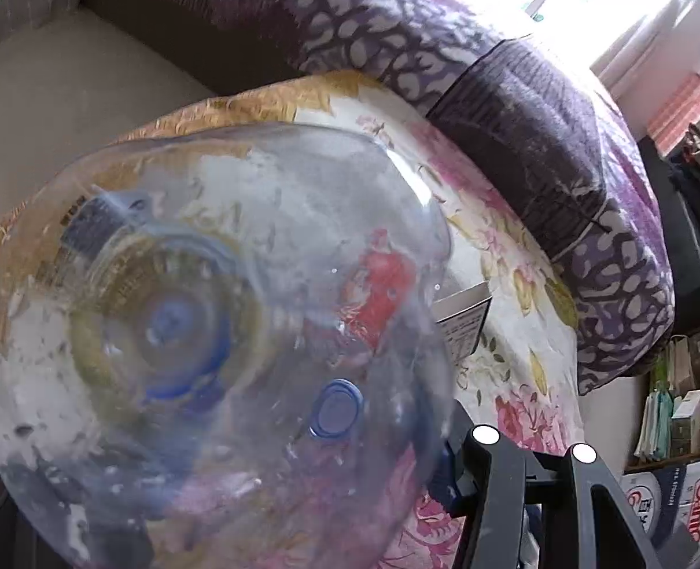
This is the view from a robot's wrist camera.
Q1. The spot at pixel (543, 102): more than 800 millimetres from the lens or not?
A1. no

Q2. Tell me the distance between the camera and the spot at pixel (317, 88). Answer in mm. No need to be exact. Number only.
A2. 358

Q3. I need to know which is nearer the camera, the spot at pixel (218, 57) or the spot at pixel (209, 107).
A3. spot at pixel (209, 107)

